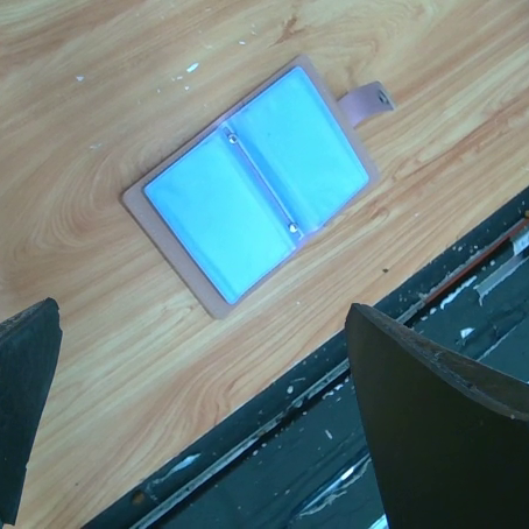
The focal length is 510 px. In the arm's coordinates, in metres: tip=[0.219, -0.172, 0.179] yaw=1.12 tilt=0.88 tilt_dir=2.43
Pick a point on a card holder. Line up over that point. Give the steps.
Card holder: pixel (237, 199)
Where the gripper would land: (118, 268)
Gap right in the image ~ 0.074 m
Gap up in the image ~ 0.044 m
Image right, in the arm's axes = (cos(yaw), sin(yaw)) = (cos(1.12), sin(1.12)) = (0.436, 0.900)
Image up, in the arm's axes = (-sin(yaw), cos(yaw)) = (-0.900, 0.436)
Move = gap right * image right + gap up * image up = 0.074 * (0.436, 0.900) + 0.044 * (-0.900, 0.436) = (-0.007, 0.086) m
Target = tip + move = (0.219, -0.172) + (-0.007, 0.086) = (0.212, -0.086) m
Length of the move = sqrt((-0.007)**2 + 0.086**2) = 0.086 m
Already lined up (within 0.02 m)? 0.086 >= 0.02, so no
